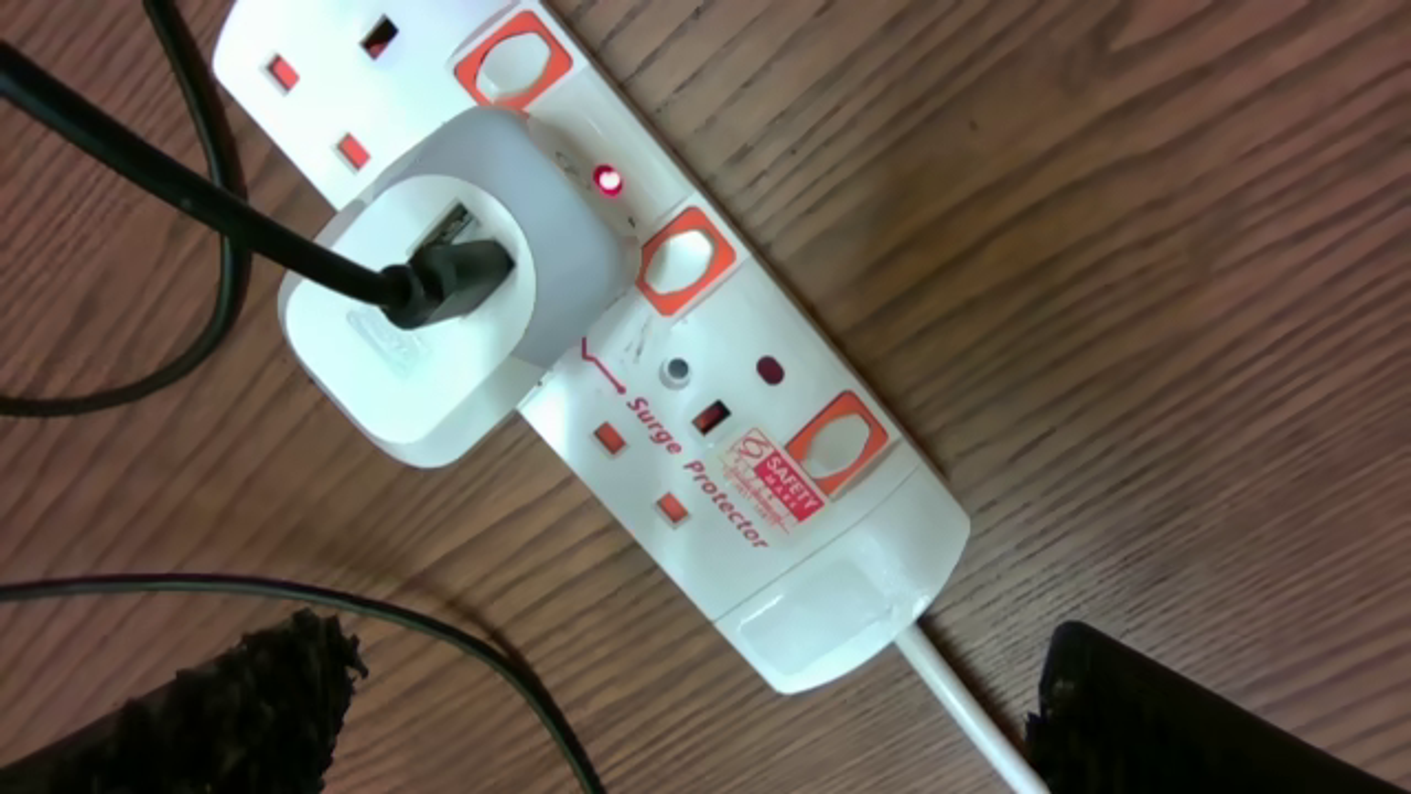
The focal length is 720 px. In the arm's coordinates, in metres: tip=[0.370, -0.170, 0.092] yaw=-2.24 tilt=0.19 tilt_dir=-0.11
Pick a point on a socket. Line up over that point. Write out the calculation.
Socket: at (728, 420)
Going straight down, the gripper lands at: (732, 463)
Offset right in the image ~ -0.001 m
Offset up in the image ~ 0.011 m
Image right, in the arm's axes = (cos(yaw), sin(yaw)) = (cos(-2.24), sin(-2.24)) = (-0.620, -0.784)
Image up, in the arm's axes = (-sin(yaw), cos(yaw)) = (0.784, -0.620)
Move = offset right * image right + offset up * image up = -0.001 * (-0.620, -0.784) + 0.011 * (0.784, -0.620) = (0.009, -0.006) m
Target = tip + move = (0.370, -0.170) + (0.009, -0.006) = (0.379, -0.176) m
Length of the move = sqrt(0.009**2 + (-0.006)**2) = 0.011 m
Lined up before moving (within 0.02 m)? 0.011 < 0.02, so yes
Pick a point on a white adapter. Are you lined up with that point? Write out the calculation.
White adapter: at (417, 384)
Going straight down, the gripper lands at: (732, 463)
Offset right in the image ~ -0.060 m
Offset up in the image ~ 0.024 m
Image right, in the arm's axes = (cos(yaw), sin(yaw)) = (cos(-2.24), sin(-2.24)) = (-0.620, -0.784)
Image up, in the arm's axes = (-sin(yaw), cos(yaw)) = (0.784, -0.620)
Move = offset right * image right + offset up * image up = -0.060 * (-0.620, -0.784) + 0.024 * (0.784, -0.620) = (0.056, 0.032) m
Target = tip + move = (0.370, -0.170) + (0.056, 0.032) = (0.426, -0.138) m
Length of the move = sqrt(0.056**2 + 0.032**2) = 0.064 m
Lined up (within 0.02 m)? 0.064 >= 0.02, so no
